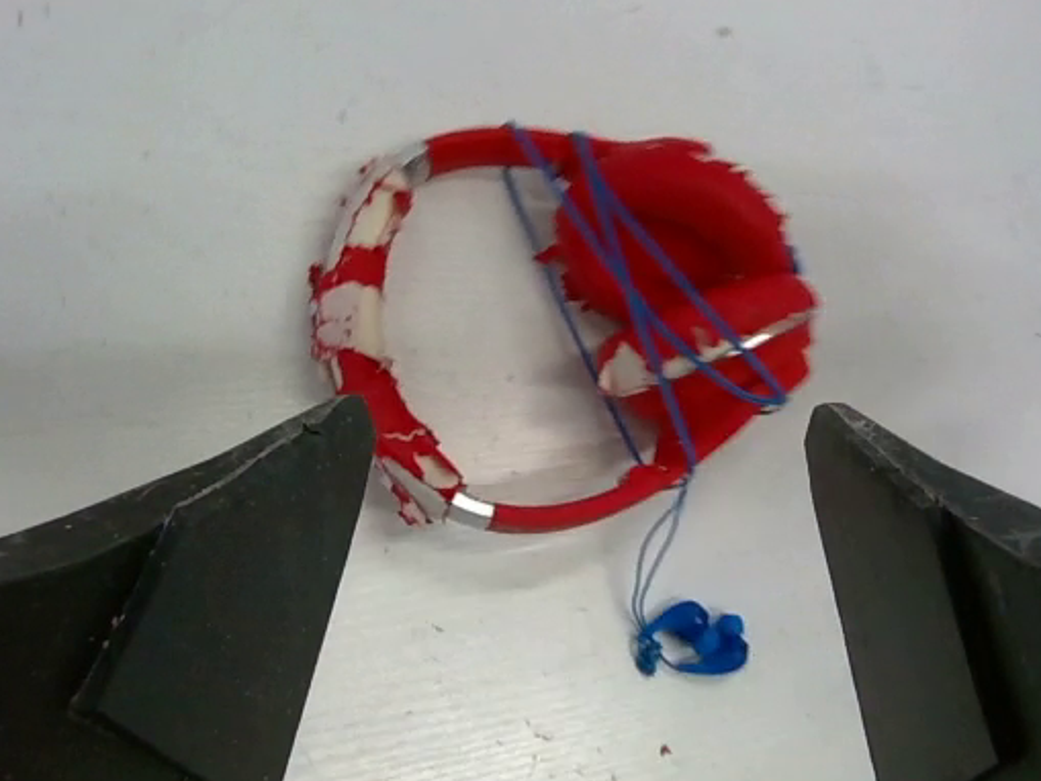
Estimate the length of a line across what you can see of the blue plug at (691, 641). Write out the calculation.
Actual size ≈ 2.8 cm
Endpoints: (691, 671), (693, 601)
Size in pixels = √((693 − 691)² + (671 − 601)²) = 70 px
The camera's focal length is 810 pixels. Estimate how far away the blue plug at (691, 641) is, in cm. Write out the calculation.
Distance = focal length × actual size / size in pixels = 810 × 2.8 / 70 = 32.4 cm
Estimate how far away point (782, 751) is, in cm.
33.5
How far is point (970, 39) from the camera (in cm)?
54.8
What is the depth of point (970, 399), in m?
0.446
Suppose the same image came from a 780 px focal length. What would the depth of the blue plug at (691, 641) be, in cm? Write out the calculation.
Distance = focal length × actual size / size in pixels = 780 × 2.8 / 70 = 31.2 cm
